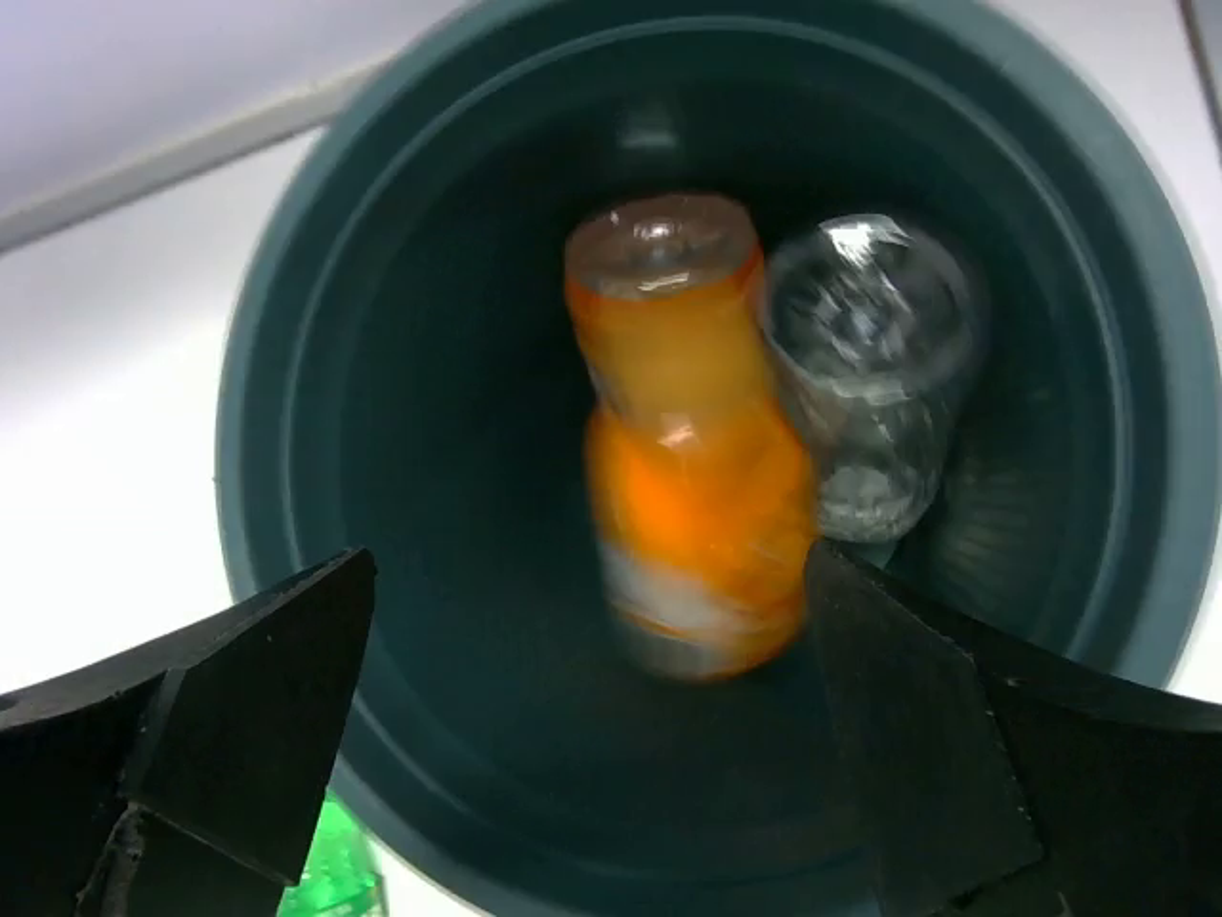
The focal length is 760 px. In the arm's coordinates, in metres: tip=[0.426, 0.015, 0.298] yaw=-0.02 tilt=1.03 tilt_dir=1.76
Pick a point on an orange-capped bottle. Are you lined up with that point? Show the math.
Orange-capped bottle: at (701, 472)
Where the gripper would land if lowered vertically: (683, 558)
Offset right in the image ≈ 0.006 m
Offset up in the image ≈ 0.025 m
Image right, in the arm's axes = (cos(yaw), sin(yaw)) = (cos(-0.02), sin(-0.02)) = (1.000, -0.020)
Image up, in the arm's axes = (-sin(yaw), cos(yaw)) = (0.020, 1.000)
Move = offset right × image right + offset up × image up = 0.006 × (1.000, -0.020) + 0.025 × (0.020, 1.000) = (0.007, 0.025) m
New position = tip + move = (0.426, 0.015) + (0.007, 0.025) = (0.433, 0.040) m
Distance to move = √(0.007² + 0.025²) = 0.026 m
Lined up (within 0.02 m)? 0.026 ≥ 0.02, so no
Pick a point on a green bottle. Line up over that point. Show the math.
Green bottle: at (340, 879)
Where the gripper would land if lowered vertically: (683, 558)
Offset right in the image ≈ -0.241 m
Offset up in the image ≈ -0.182 m
Image right, in the arm's axes = (cos(yaw), sin(yaw)) = (cos(-0.02), sin(-0.02)) = (1.000, -0.020)
Image up, in the arm's axes = (-sin(yaw), cos(yaw)) = (0.020, 1.000)
Move = offset right × image right + offset up × image up = -0.241 × (1.000, -0.020) + (-0.182) × (0.020, 1.000) = (-0.245, -0.177) m
New position = tip + move = (0.426, 0.015) + (-0.245, -0.177) = (0.181, -0.162) m
Distance to move = √((-0.245)² + (-0.177)²) = 0.302 m
Already lined up (within 0.02 m)? 0.302 ≥ 0.02, so no
